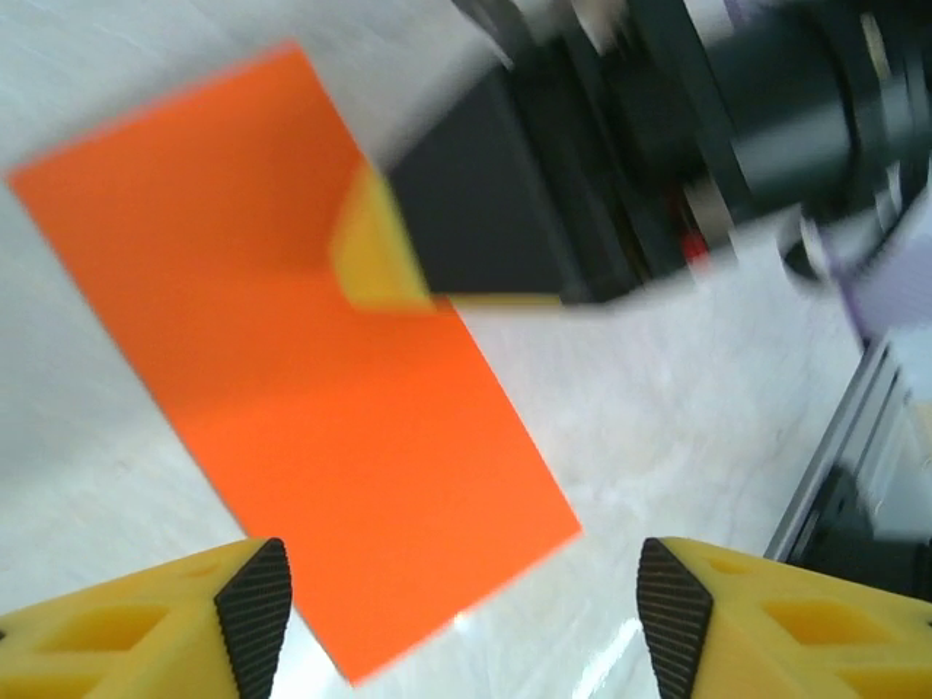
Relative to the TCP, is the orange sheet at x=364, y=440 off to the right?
no
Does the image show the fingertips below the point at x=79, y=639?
no
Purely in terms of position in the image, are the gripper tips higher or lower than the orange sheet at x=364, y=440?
lower
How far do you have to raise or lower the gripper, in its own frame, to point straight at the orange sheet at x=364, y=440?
4.6cm down
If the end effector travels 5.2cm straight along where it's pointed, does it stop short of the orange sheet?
yes
